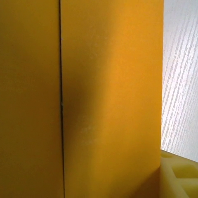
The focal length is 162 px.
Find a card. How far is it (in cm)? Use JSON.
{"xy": [109, 91], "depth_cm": 6.7}
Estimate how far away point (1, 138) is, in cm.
6.3
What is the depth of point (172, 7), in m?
0.161
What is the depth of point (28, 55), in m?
0.061
